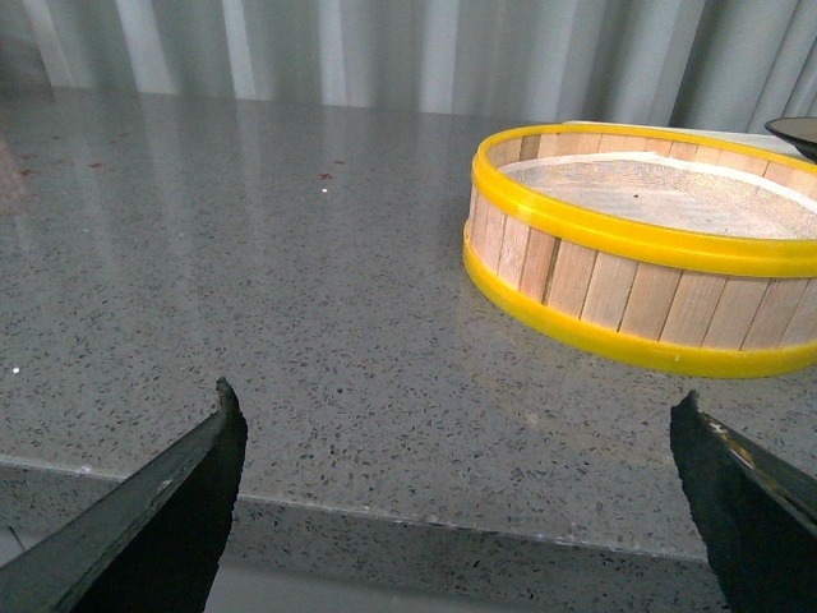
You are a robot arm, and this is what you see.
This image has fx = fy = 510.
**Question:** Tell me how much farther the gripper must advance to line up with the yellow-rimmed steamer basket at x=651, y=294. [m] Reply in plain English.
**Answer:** About 0.118 m, forward only.

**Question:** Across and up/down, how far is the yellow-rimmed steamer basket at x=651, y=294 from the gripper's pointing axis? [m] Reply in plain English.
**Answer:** Move the gripper 0.097 m right and 0.033 m down.

